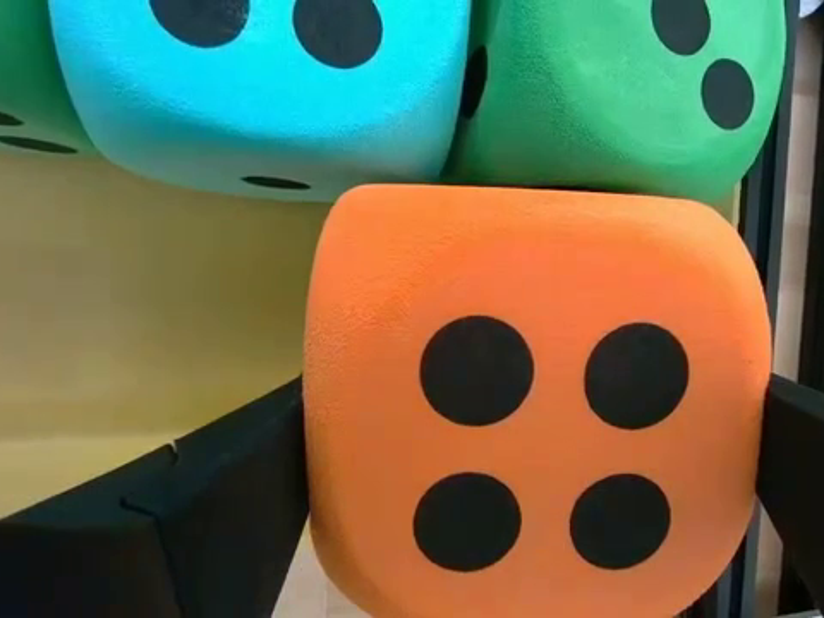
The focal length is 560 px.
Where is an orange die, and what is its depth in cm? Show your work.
Location: (536, 399)
Opposite edges: (304, 401), (763, 401)
Span in pixels = 763 - 304 = 459 px
Actual span ≈ 7.6 cm
Depth = focal length × actual span / span in pixels = 560 × 7.6 / 459 = 9.3 cm
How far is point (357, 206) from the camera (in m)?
0.09
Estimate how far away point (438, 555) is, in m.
0.09
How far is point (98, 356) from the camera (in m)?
0.17
